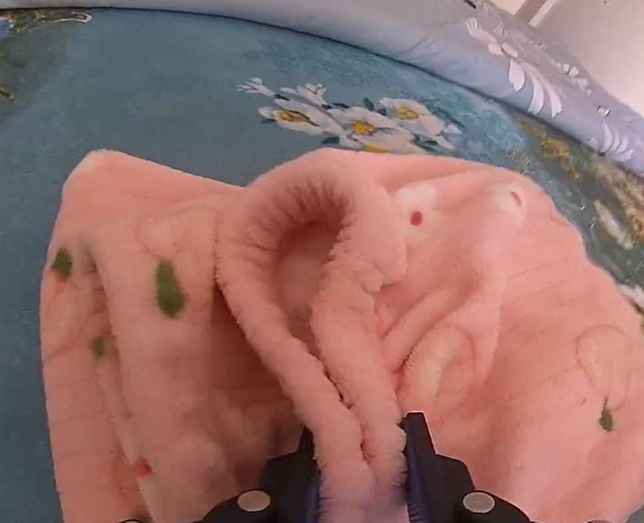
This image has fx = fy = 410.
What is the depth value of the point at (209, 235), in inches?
5.2
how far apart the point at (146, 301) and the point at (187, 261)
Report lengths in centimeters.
1.8
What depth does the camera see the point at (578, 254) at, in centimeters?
18.4
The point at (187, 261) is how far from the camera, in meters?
0.126
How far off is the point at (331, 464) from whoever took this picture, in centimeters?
8.9
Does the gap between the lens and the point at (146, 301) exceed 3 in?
yes
